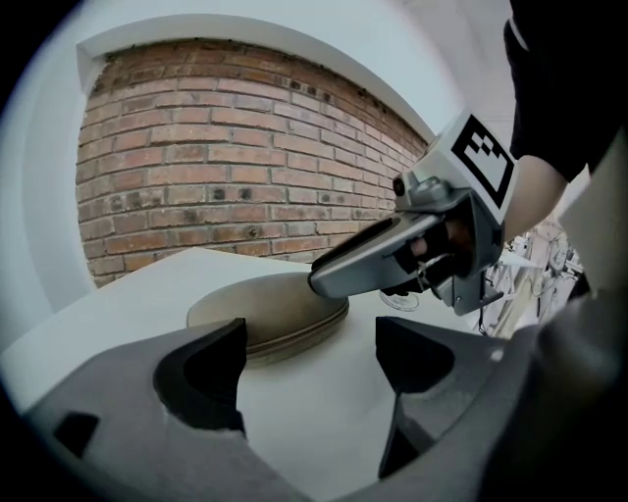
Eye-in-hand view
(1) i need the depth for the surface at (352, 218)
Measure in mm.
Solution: 657
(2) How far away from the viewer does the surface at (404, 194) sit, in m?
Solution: 0.128
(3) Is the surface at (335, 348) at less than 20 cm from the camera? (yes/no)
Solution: Yes.
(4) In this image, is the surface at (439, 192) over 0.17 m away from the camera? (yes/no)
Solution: No.
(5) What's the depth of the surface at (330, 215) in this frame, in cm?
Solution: 58.9
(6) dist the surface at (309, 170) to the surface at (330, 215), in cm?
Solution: 19.2
